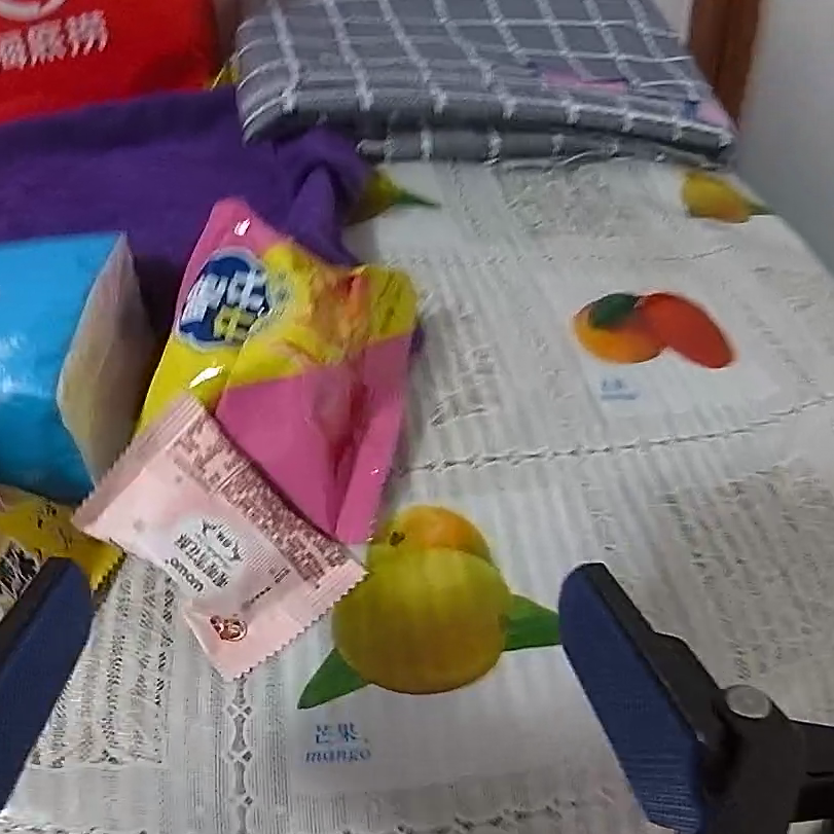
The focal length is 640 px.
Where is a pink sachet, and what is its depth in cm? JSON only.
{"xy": [225, 553], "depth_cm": 17.7}
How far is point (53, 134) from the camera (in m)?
0.400
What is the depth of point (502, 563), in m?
0.190
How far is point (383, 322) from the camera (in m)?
0.222
